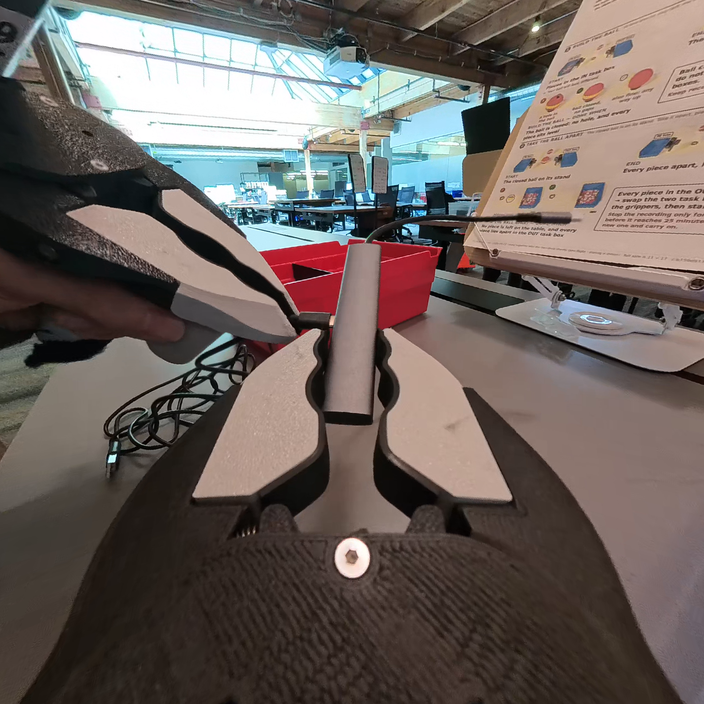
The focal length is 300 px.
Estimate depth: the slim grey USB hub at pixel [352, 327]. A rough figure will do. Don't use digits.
Fourteen centimetres

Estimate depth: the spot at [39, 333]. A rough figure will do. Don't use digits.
Fifteen centimetres

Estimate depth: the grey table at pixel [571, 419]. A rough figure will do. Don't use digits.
Twenty-six centimetres

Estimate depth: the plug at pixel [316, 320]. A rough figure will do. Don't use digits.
Fifteen centimetres

